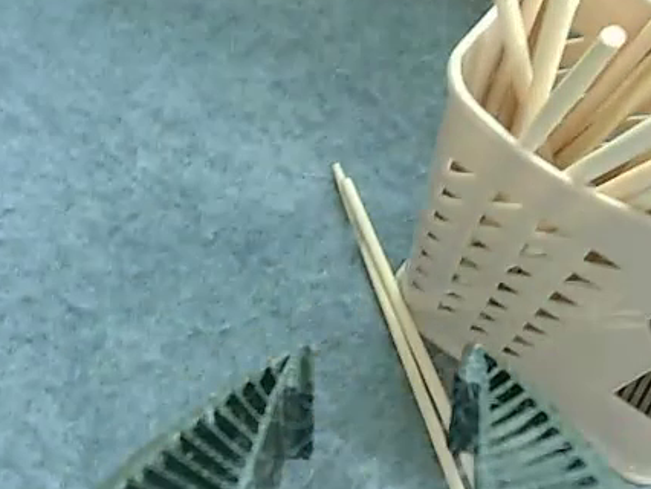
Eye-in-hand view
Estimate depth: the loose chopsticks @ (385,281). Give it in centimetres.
31.6 centimeters
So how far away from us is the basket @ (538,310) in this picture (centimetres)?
23.6 centimeters
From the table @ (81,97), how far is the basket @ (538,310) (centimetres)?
25.5 centimeters
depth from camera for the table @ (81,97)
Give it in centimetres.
36.0 centimeters
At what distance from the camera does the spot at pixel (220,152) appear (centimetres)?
34.9 centimeters
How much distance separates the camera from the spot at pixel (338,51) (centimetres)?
38.4 centimeters
